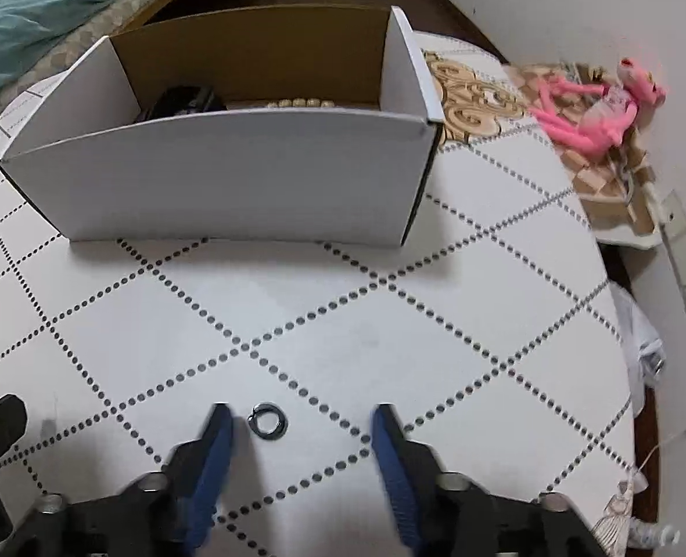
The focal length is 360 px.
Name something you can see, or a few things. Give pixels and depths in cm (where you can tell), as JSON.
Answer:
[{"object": "tablecloth", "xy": [363, 346], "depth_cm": 13.8}, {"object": "small ring", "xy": [268, 421]}]

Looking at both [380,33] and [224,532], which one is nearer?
[224,532]

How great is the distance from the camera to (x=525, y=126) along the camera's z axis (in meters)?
0.22

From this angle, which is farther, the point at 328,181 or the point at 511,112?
the point at 511,112

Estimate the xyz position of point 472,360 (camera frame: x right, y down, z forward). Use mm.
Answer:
(54, 32, 137)

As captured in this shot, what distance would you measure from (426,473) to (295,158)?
0.336 ft

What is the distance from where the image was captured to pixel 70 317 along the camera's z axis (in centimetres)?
13.6

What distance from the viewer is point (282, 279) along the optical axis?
15.0 cm

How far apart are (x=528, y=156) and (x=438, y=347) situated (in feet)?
0.50

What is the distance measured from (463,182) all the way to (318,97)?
104 millimetres

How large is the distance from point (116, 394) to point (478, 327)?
15.6 centimetres

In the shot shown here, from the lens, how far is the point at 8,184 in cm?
18.3

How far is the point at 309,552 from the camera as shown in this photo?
0.10m

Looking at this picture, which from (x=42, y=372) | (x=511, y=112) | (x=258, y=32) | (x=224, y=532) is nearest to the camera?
(x=224, y=532)

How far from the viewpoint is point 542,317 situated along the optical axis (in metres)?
0.15

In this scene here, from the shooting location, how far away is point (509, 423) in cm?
12.5

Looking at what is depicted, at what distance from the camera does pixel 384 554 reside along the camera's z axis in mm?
99

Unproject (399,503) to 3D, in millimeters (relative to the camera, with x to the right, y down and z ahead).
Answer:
(16, 56, 77)
